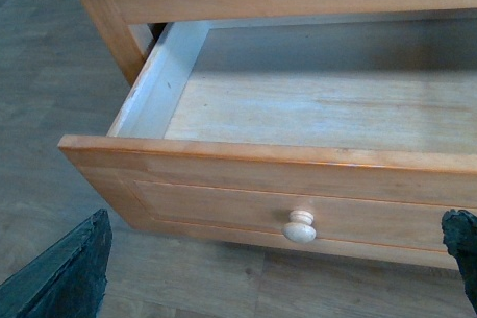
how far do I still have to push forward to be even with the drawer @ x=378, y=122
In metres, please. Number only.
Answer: 0.272
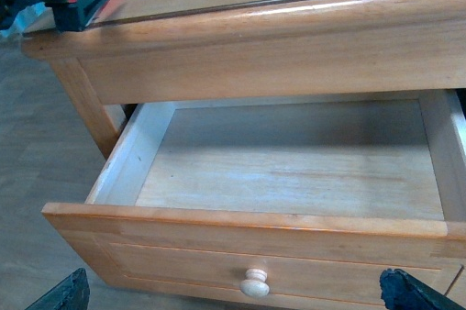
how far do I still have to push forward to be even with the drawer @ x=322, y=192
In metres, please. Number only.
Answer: 0.271
